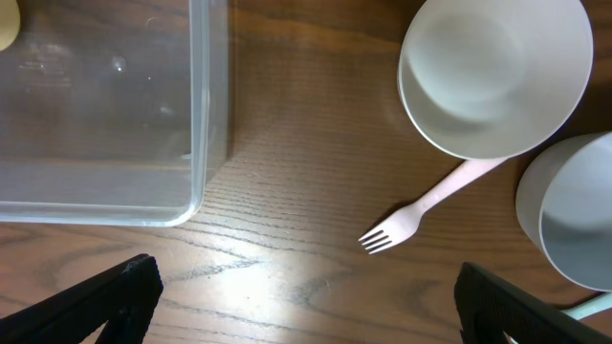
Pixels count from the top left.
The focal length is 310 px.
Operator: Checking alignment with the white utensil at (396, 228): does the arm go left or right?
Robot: Right.
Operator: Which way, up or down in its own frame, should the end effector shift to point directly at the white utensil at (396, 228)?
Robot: Down.
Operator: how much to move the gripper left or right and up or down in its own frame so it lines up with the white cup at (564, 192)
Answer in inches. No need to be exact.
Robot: Right: 9 inches, down: 2 inches.
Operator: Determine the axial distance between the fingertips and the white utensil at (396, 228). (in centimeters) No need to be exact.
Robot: 14 centimeters.
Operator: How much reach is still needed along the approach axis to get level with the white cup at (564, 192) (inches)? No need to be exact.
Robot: 6 inches.
